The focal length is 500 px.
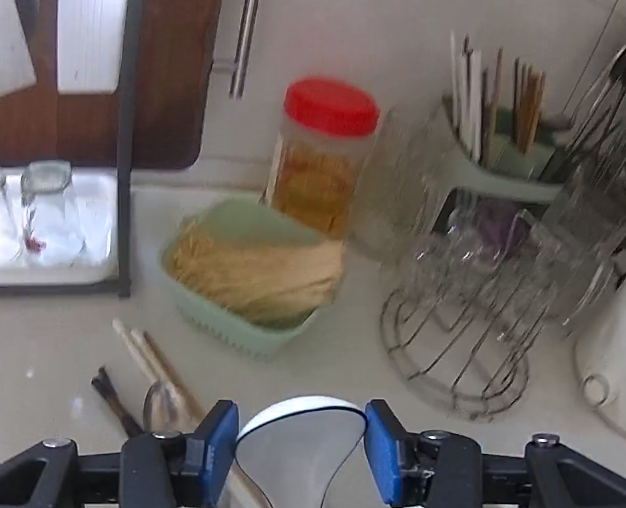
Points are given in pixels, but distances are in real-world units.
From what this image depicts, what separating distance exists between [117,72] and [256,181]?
0.296 m

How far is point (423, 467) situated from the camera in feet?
0.332

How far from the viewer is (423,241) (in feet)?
1.488

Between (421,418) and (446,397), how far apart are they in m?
0.039

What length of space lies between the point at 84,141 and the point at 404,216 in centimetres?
32.5

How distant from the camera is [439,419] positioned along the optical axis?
1.387 feet

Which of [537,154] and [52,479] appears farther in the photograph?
[537,154]

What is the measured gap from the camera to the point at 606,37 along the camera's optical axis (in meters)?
0.531

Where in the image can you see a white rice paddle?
(304,464)

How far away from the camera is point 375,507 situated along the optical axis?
344mm

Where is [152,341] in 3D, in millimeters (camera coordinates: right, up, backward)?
(-136, -73, -405)

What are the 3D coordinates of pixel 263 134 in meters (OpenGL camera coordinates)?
(-0.055, 0.135, -0.550)

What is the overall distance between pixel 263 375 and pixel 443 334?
0.652 ft

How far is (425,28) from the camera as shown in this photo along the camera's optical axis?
493 mm

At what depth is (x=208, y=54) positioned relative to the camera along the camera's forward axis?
40.9 cm

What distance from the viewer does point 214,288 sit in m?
0.404

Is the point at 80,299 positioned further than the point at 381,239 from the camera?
No
